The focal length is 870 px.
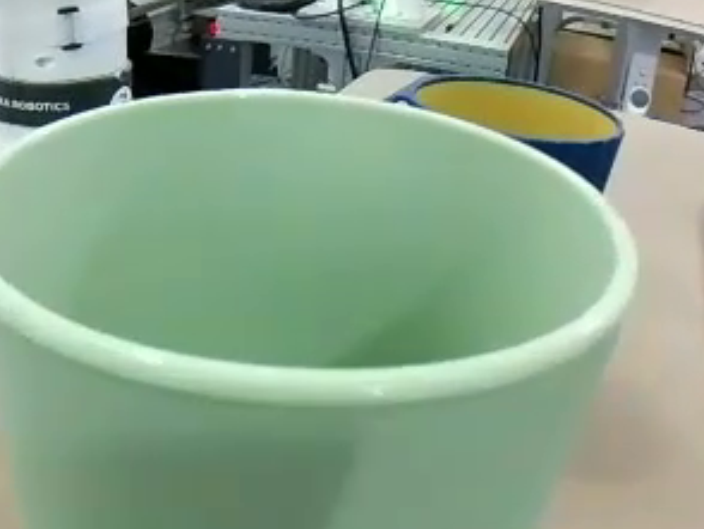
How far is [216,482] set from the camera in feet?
0.24

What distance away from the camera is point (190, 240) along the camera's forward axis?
0.13 m

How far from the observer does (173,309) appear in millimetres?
133

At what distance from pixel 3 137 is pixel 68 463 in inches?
24.80

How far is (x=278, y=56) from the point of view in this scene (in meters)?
2.06

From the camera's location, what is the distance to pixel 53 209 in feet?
0.38

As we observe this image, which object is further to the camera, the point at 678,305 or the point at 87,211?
the point at 678,305

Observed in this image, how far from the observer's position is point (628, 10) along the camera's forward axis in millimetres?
1439

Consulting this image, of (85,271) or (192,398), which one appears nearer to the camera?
(192,398)

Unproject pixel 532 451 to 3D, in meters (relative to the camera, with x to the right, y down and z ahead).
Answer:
(0.018, 0.018, 0.084)

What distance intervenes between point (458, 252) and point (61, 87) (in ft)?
1.87

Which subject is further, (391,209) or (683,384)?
(683,384)

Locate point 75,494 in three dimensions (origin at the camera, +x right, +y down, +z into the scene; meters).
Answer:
(-0.028, 0.023, 0.083)

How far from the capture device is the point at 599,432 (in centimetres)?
33.4

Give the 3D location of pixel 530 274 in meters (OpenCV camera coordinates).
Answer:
(0.025, 0.001, 0.120)

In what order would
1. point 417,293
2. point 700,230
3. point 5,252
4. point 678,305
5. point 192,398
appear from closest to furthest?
point 192,398
point 5,252
point 417,293
point 678,305
point 700,230

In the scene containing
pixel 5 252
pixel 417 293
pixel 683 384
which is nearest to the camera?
pixel 5 252

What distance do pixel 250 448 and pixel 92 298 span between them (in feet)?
0.19

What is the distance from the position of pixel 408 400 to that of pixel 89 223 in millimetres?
68

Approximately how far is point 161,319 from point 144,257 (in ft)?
0.03

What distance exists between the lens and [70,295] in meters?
0.12

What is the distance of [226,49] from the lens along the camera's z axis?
1784 millimetres
